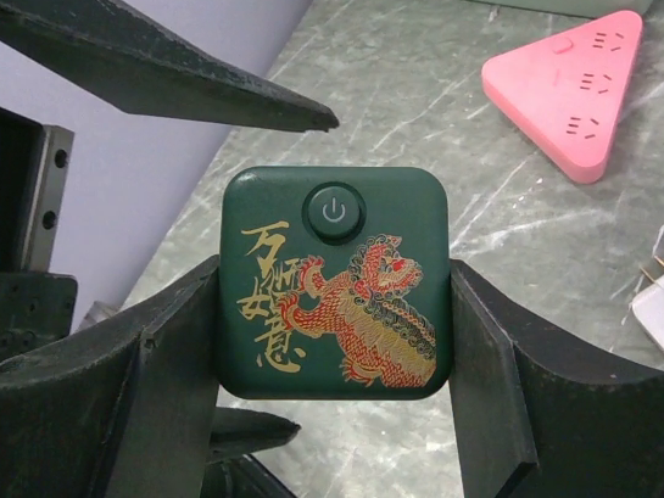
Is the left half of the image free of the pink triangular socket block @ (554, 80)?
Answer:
yes
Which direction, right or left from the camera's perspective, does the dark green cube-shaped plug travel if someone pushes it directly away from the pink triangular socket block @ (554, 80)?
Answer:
left
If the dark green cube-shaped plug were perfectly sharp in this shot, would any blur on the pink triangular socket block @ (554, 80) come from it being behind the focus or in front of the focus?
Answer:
behind the focus
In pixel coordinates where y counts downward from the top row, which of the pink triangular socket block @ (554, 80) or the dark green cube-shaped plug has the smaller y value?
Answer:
the pink triangular socket block
